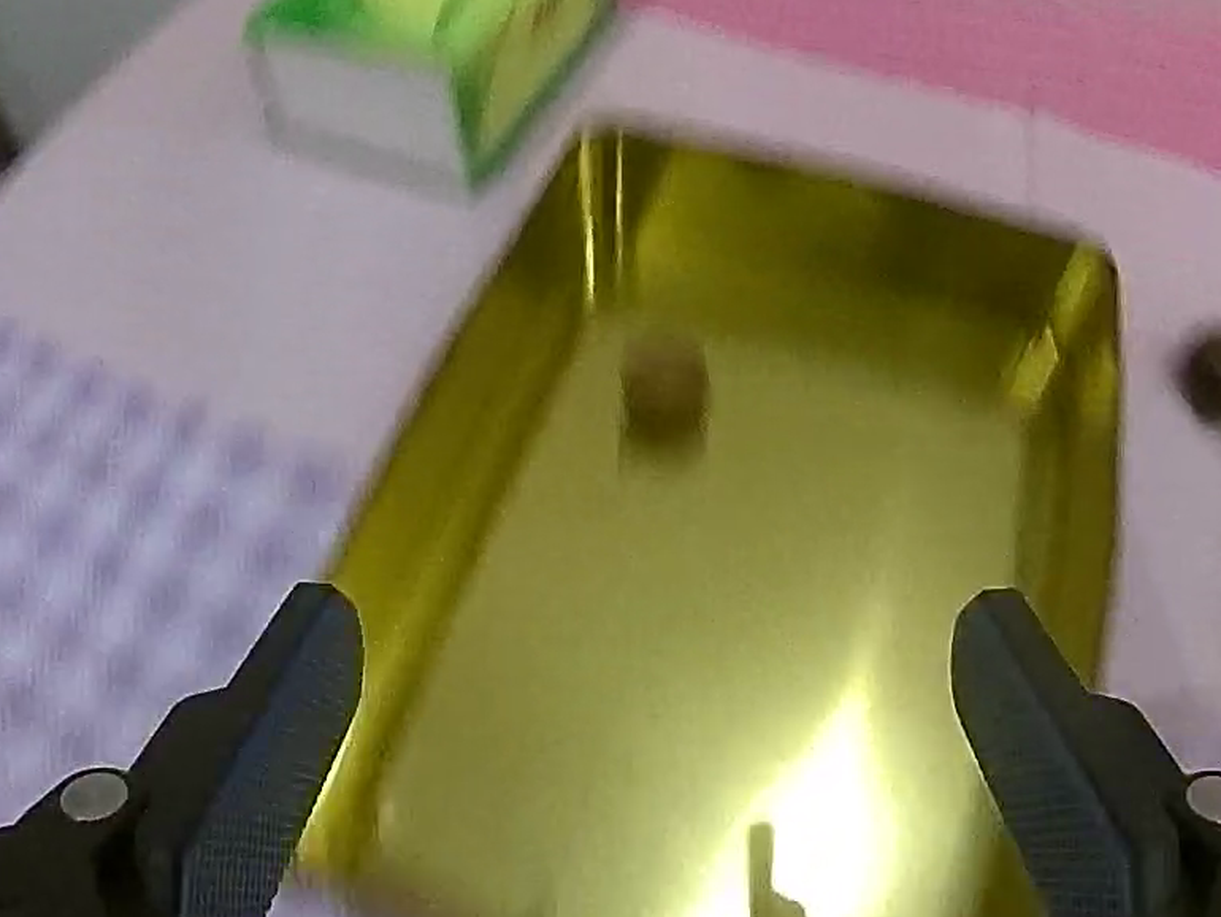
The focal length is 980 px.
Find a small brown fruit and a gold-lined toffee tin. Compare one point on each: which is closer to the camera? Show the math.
Small brown fruit: at (663, 381), depth: about 28.1 cm
Gold-lined toffee tin: at (1101, 468), depth: about 24.3 cm
Comparison: 24.3 < 28.1
Answer: gold-lined toffee tin
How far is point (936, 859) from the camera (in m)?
0.217
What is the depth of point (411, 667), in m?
0.249
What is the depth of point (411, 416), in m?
0.242
